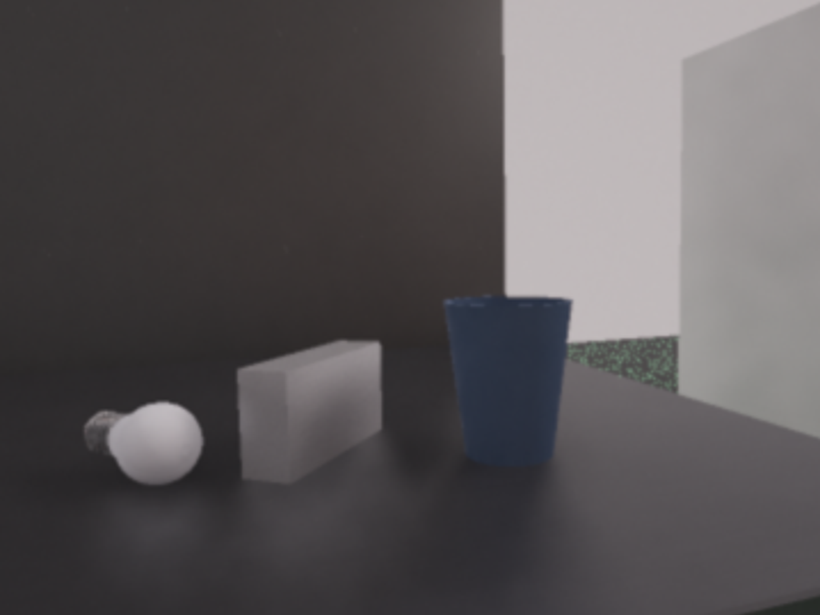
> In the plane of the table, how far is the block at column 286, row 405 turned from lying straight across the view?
67°
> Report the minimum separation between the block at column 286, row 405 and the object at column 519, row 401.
6.9 cm
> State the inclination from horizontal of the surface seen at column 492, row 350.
83°
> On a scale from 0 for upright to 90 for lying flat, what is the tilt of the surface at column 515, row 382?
7°
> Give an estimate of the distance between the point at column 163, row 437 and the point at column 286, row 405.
6.9 cm
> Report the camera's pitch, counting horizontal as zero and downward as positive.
5°
